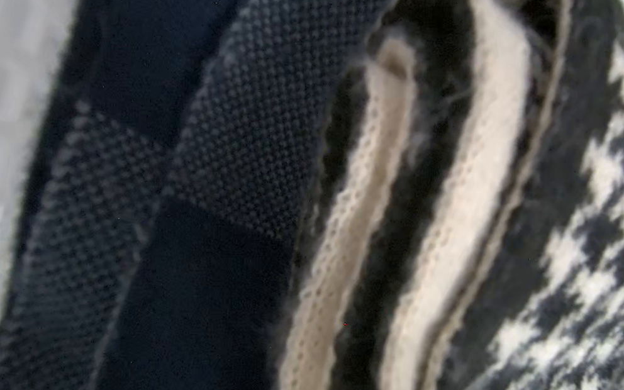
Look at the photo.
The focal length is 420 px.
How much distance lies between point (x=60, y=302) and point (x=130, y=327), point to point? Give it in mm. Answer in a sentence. The direct distance between point (x=60, y=302) and point (x=130, y=327) works out to 13 mm.
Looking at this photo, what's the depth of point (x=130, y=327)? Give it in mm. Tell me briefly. Point (x=130, y=327) lies at roughly 86 mm from the camera.
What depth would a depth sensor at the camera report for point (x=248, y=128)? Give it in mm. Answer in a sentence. Seen from the camera, point (x=248, y=128) lies at a depth of 91 mm.
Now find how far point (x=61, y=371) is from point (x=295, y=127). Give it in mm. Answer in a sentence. A string stretched from point (x=295, y=127) to point (x=61, y=371) would measure 64 mm.
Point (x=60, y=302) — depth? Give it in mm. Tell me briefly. The photo places point (x=60, y=302) at a depth of 81 mm.
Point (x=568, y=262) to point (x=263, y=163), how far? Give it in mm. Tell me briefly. Straight-line distance, point (x=568, y=262) to point (x=263, y=163): 68 mm.
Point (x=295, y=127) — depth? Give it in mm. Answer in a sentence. From where the picture was taken, point (x=295, y=127) is about 95 mm away.
